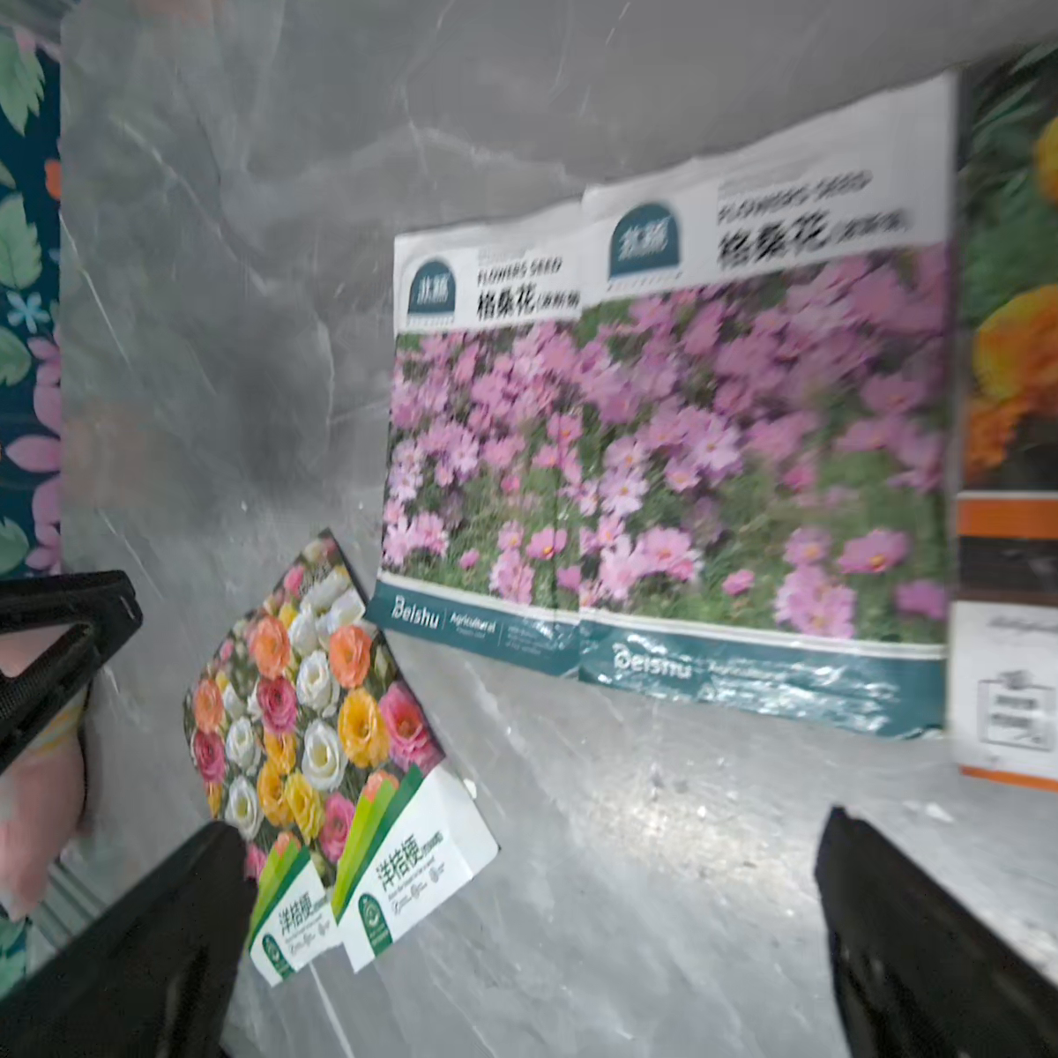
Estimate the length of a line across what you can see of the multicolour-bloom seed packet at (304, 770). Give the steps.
Physical span ≈ 19.2 cm
Opposite edges: (230, 631), (394, 939)
Apparent span = √((394 - 230)² + (939 - 631)²) = 349 px
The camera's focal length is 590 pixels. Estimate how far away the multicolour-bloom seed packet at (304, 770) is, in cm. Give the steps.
Distance = focal length · physical span / apparent span = 590 · 19.2 / 349 = 32.5 cm
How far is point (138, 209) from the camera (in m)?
0.455
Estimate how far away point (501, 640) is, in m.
0.249
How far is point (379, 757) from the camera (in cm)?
29.6
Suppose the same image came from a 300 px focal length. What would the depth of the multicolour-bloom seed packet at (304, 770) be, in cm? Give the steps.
Distance = focal length · physical span / apparent span = 300 · 19.2 / 349 = 16.5 cm
